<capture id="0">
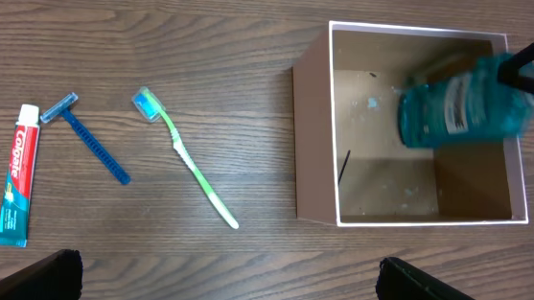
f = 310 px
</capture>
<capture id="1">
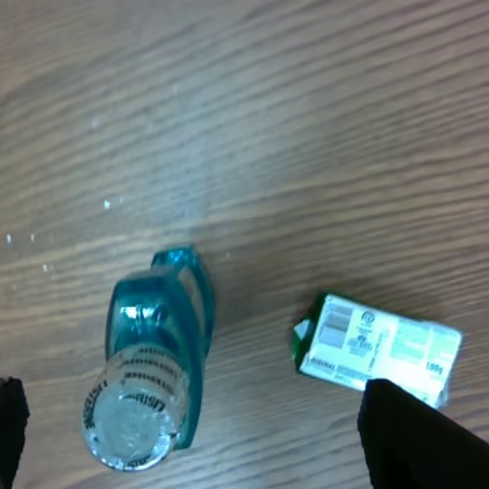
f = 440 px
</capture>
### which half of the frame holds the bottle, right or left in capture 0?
right

